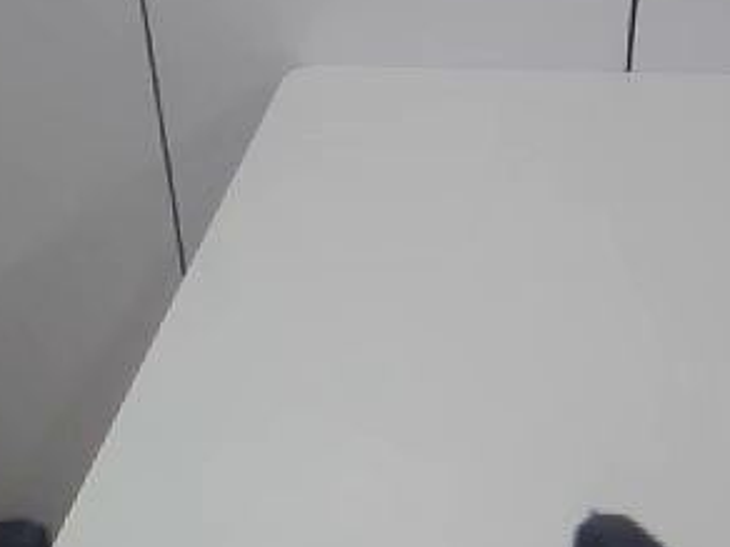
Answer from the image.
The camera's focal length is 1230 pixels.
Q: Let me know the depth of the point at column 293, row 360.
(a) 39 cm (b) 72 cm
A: b
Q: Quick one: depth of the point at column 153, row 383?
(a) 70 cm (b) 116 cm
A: a
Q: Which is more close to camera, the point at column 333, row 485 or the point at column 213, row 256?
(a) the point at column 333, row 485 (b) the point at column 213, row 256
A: a
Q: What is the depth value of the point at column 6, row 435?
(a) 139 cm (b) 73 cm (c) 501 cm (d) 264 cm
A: a
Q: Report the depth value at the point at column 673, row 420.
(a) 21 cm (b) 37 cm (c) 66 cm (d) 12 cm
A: c
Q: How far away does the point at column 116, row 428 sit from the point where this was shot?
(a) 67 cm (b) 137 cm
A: a
